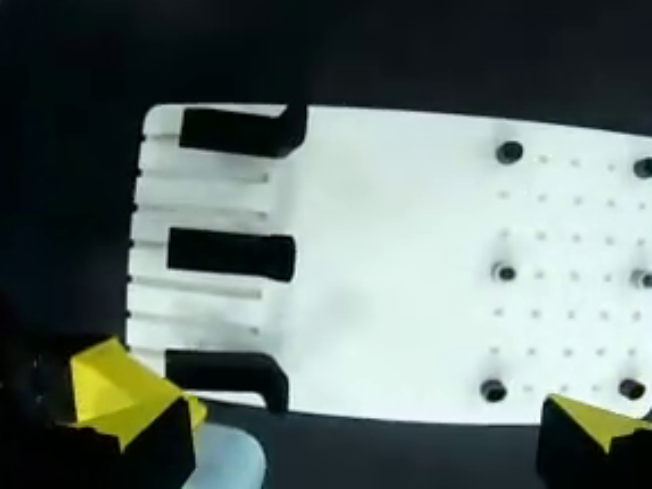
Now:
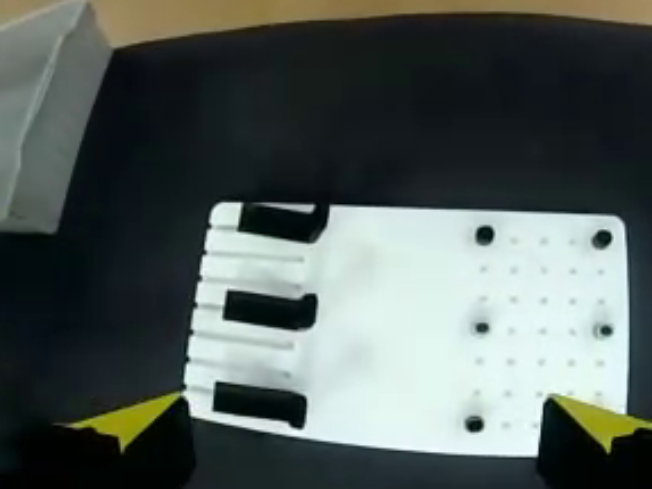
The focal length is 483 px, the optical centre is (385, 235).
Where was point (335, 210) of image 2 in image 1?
[313, 113]
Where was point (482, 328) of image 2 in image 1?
[506, 273]
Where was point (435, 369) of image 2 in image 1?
[445, 323]
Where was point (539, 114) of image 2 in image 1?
[570, 5]
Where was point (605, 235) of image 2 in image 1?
[651, 162]
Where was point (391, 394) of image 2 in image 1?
[391, 355]
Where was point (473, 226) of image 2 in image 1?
[495, 140]
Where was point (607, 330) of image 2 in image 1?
[649, 279]
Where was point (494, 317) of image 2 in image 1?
[517, 257]
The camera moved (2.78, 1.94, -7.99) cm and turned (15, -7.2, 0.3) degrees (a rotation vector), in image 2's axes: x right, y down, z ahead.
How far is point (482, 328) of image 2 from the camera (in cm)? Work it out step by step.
Same point in image 1: (506, 273)
Lens distortion: small
With the camera's turn undone = (506, 273) rotated by (-15, 7.2, -0.3) degrees = (583, 410)
Shift in x = 583 - 482 = 101 px
Pixels from centre = 583 - 385 = 198 px
Depth = (focal length * move right - pixels from centre * move ahead) / shift = (483 * 2.78 - 198 * (-7.99)) / 101 = (1342.74 - (-1582.02)) / 101 = 2924.76 / 101 = 29.0 cm
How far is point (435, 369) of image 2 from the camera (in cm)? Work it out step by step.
Same point in image 1: (445, 323)
Lens distortion: small
With the camera's turn undone = (445, 323) rotated by (-15, 7.2, -0.3) degrees = (518, 467)
Shift in y = 467 - 369 = 98 px
Pixels from centre = 467 - 235 = 232 px
Depth = (focal length * move down - pixels from centre * move ahead) / shift = (483 * 1.94 - 232 * (-7.99)) / 98 = (937.02 - (-1853.68)) / 98 = 2790.7 / 98 = 28.5 cm
